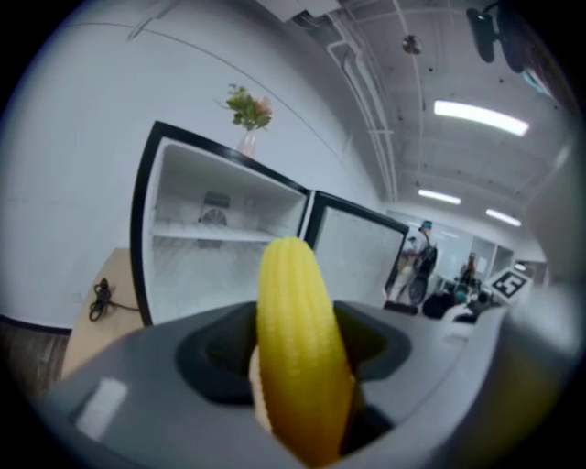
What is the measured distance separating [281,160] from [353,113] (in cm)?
205.4

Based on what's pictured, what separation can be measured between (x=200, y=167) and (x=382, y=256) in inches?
23.82

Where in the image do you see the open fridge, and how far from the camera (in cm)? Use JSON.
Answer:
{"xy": [219, 246], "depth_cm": 44.2}

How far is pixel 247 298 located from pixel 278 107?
144.1cm

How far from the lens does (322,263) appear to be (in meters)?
0.43

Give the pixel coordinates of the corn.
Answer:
(299,353)

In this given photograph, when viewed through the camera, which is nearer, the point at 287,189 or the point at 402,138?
the point at 287,189

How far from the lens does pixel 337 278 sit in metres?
0.45

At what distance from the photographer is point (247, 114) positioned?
340 millimetres

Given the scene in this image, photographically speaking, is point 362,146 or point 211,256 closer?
point 211,256

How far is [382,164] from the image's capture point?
2.47 m

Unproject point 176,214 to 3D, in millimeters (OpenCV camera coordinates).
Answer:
(-327, -54, 313)

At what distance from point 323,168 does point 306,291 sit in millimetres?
1813

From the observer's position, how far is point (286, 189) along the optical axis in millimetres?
340

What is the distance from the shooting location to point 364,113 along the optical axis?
1375 millimetres

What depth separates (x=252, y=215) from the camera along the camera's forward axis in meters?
0.51

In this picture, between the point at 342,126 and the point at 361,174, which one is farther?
the point at 361,174

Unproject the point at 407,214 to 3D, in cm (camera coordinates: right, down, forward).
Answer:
(380.2, -65.4, 384.2)

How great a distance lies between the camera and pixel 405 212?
3.92 m
